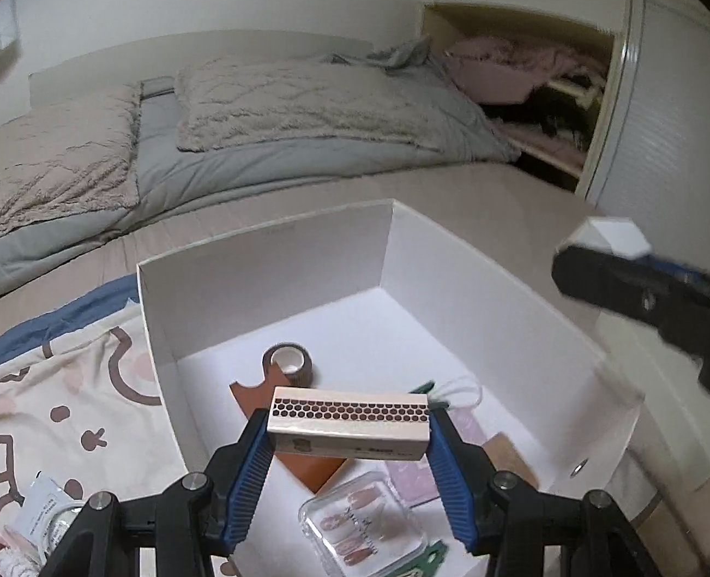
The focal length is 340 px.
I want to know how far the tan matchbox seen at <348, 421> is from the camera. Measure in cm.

Approximately 10.4 centimeters

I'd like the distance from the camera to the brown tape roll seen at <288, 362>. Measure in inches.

Approximately 11.5 inches

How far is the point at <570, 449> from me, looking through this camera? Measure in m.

Approximately 0.223 meters

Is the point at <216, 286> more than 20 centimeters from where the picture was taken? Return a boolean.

True

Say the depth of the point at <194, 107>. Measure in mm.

Approximately 608 millimeters

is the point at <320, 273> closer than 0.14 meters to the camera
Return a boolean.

False

